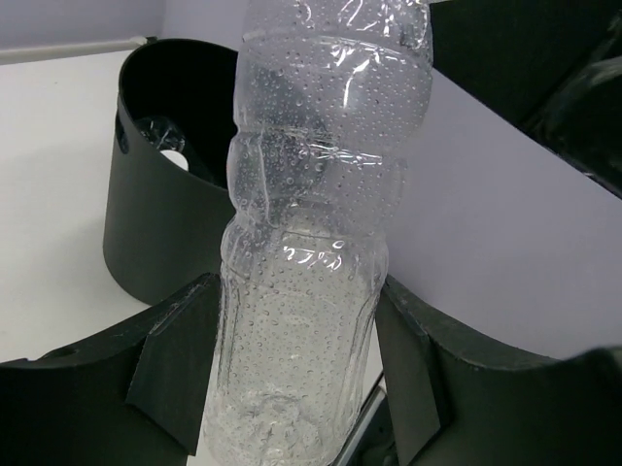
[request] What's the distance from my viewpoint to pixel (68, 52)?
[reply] 608 mm
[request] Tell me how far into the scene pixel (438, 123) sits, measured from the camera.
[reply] 527 mm
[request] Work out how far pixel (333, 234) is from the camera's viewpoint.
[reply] 111 mm
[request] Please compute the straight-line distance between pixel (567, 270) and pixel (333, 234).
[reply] 542 mm
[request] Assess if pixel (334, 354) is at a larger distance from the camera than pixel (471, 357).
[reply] Yes
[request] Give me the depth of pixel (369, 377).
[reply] 559 mm
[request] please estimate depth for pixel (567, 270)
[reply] 524 mm
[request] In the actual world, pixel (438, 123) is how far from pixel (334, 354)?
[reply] 481 mm
